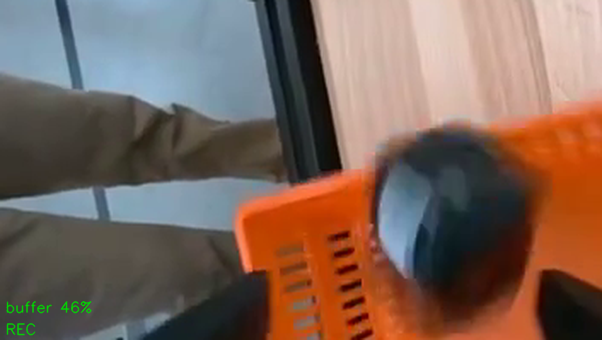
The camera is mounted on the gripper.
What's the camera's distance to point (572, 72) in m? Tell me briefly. I'd say 0.169 m.
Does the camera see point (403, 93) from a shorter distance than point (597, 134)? No.
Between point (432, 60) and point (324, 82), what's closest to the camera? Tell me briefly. I'd say point (432, 60).
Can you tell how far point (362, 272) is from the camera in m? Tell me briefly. Depth: 0.215 m.
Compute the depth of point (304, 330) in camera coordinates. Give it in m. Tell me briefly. Roughly 0.196 m.
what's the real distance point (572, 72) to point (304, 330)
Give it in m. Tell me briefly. Roughly 0.125 m.
